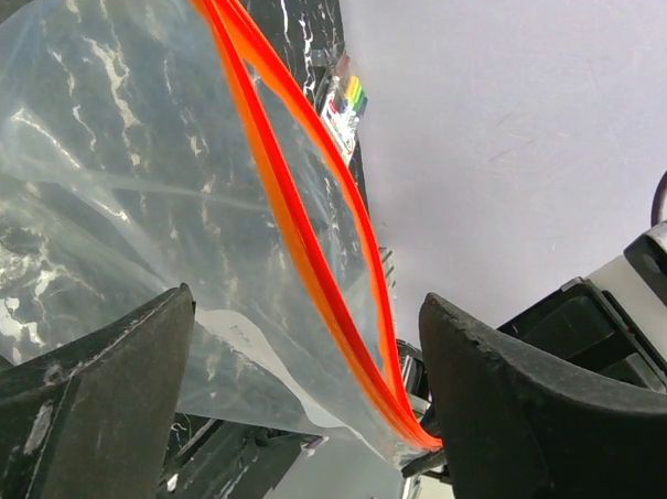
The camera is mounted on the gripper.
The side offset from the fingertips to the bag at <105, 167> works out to 143 millimetres to the left.
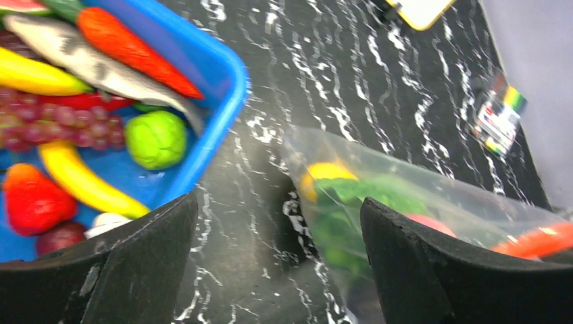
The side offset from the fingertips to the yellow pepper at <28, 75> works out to 246 millimetres to the left.
